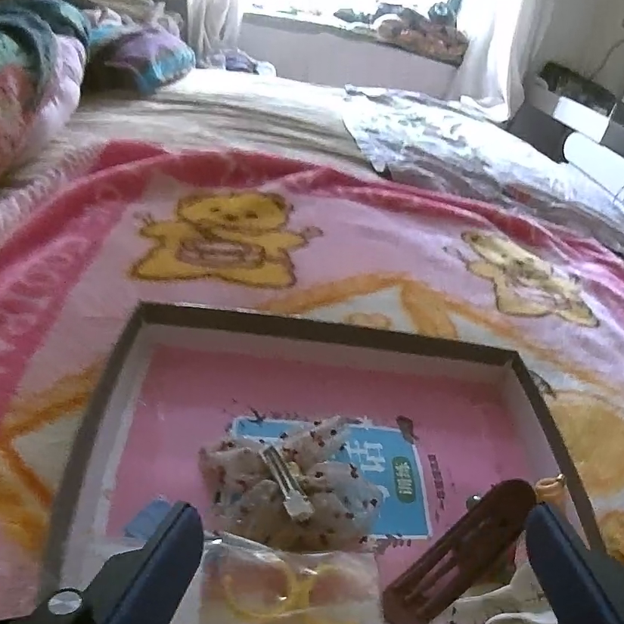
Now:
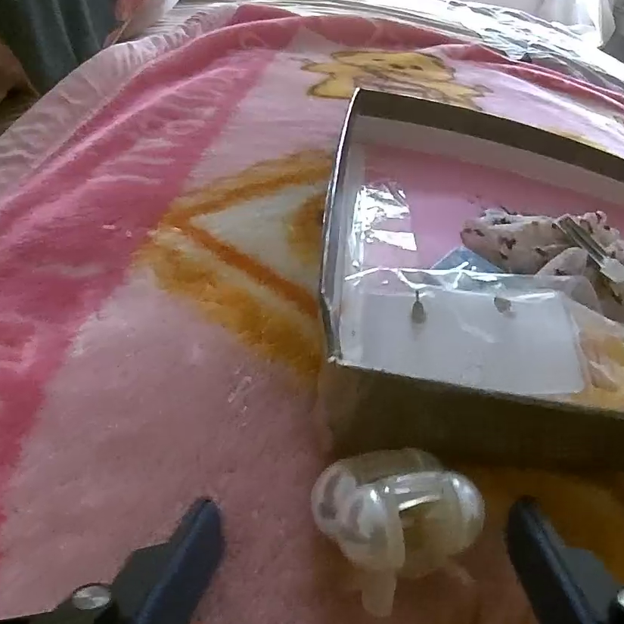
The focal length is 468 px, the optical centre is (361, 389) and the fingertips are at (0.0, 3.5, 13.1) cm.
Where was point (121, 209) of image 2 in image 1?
out of view
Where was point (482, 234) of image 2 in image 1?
[207, 460]
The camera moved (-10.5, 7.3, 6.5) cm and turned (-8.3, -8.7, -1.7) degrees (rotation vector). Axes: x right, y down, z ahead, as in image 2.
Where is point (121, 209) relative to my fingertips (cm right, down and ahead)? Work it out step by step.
In image 1: out of view, so can't triangulate
Depth ~ 20.5 cm
Right of the camera ~ -12.3 cm
Down from the camera ~ -9.3 cm
Offset = (right, down, depth) - fingertips = (-12.3, -9.3, 20.5) - (0.0, 3.5, 13.1) = (-12.3, -12.8, 7.4) cm
Between the fingers? no
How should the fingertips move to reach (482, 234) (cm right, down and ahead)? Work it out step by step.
In image 1: (207, 460)
Lens distortion: too large to triangulate
Depth ~ 20.6 cm
Right of the camera ~ 5.7 cm
Down from the camera ~ -7.3 cm
Offset = (right, down, depth) - fingertips = (5.7, -7.3, 20.6) - (0.0, 3.5, 13.1) = (5.7, -10.8, 7.5) cm
Between the fingers? no
